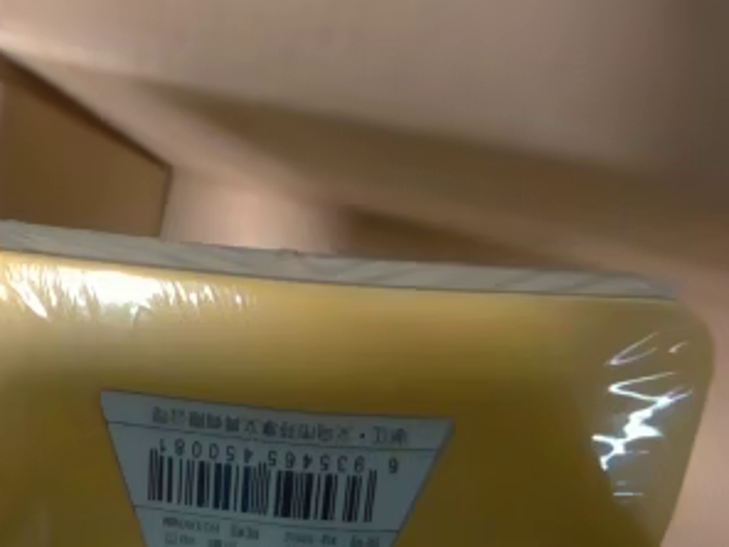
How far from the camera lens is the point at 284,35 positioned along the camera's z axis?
0.11m

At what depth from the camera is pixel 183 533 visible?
71 mm

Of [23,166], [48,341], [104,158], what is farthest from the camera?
[104,158]

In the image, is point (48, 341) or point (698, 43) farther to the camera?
point (698, 43)

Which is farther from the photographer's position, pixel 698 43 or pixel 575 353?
pixel 698 43

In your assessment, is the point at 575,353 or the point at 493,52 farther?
the point at 493,52

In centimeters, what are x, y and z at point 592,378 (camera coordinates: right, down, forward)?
(1.9, 0.9, 7.1)

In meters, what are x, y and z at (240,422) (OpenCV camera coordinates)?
(-0.011, 0.013, 0.069)

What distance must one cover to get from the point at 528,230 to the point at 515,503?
0.338ft

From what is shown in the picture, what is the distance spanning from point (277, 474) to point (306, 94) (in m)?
0.06

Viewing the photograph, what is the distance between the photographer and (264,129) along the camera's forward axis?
133mm

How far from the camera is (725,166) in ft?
0.36

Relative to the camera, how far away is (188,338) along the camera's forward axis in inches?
2.61

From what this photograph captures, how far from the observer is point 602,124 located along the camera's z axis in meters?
0.11

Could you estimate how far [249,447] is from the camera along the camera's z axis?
69 millimetres

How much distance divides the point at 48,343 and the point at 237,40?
61 millimetres

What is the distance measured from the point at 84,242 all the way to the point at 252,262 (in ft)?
0.05

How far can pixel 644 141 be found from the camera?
0.365 feet

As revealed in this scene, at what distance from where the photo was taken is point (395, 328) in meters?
0.07

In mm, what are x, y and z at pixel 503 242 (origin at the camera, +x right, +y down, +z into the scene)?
(31, -7, 193)

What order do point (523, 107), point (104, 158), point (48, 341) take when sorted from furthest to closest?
point (104, 158), point (523, 107), point (48, 341)

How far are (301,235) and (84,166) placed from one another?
67 mm

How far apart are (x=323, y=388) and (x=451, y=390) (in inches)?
0.43
